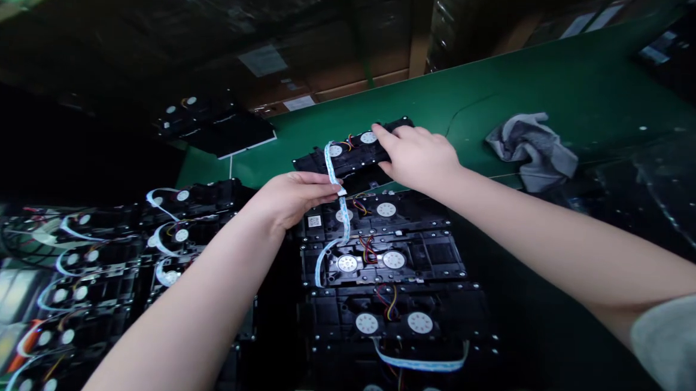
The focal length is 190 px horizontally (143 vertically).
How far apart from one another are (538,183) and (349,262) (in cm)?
39.4

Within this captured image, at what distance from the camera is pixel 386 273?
9.61 inches

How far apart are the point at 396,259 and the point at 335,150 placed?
0.667 ft

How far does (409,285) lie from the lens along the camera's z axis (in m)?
0.24

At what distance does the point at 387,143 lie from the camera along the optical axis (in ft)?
0.74

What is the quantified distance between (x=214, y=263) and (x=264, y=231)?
0.05 m

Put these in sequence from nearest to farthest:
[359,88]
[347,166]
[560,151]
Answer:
[347,166] → [560,151] → [359,88]

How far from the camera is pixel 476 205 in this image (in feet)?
0.62

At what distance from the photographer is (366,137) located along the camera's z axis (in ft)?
0.86

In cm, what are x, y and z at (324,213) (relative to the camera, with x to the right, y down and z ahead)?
(-3.5, 3.6, 28.4)

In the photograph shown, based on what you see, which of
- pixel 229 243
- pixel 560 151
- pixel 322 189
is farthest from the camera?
pixel 560 151

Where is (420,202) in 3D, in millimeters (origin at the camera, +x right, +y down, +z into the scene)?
(98, 11, 256)

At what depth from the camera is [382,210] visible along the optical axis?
239 millimetres

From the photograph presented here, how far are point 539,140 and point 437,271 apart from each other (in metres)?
0.35

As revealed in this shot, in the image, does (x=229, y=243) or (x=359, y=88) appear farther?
(x=359, y=88)

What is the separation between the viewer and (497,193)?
0.593ft

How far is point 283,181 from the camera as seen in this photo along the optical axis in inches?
8.20

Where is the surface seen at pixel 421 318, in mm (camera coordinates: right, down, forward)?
(75, 166, 195)

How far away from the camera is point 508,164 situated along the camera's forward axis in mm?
374

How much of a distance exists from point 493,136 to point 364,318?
0.49 meters

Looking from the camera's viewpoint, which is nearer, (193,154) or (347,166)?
(347,166)

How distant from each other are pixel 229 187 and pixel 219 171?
0.30 meters

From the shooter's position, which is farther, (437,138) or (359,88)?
(359,88)
